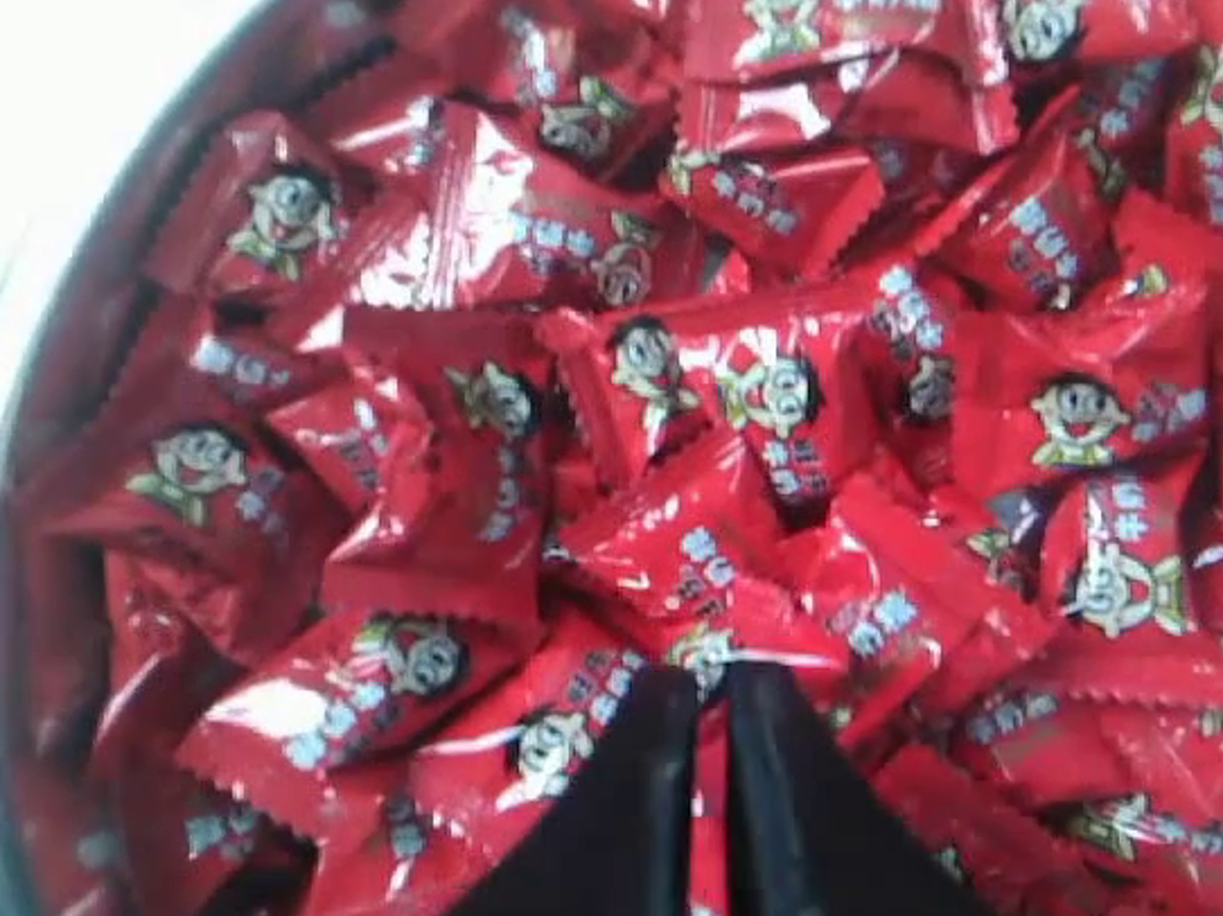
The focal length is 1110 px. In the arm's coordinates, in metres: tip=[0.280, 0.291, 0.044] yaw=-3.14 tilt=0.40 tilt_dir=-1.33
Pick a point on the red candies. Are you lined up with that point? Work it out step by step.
Red candies: pixel (770, 382)
Where the gripper would land: (727, 697)
Error right in the image ≈ 0.005 m
Error up in the image ≈ 0.042 m
Image right, in the arm's axes = (cos(yaw), sin(yaw)) = (cos(-3.14), sin(-3.14)) = (-1.000, -0.002)
Image up, in the arm's axes = (-sin(yaw), cos(yaw)) = (0.002, -1.000)
Move = error right × image right + error up × image up = 0.005 × (-1.000, -0.002) + 0.042 × (0.002, -1.000) = (-0.005, -0.042) m
New position = tip + move = (0.280, 0.291) + (-0.005, -0.042) = (0.275, 0.249) m
Distance to move = √((-0.005)² + (-0.042)²) = 0.042 m
Lined up (within 0.02 m)? 0.042 ≥ 0.02, so no
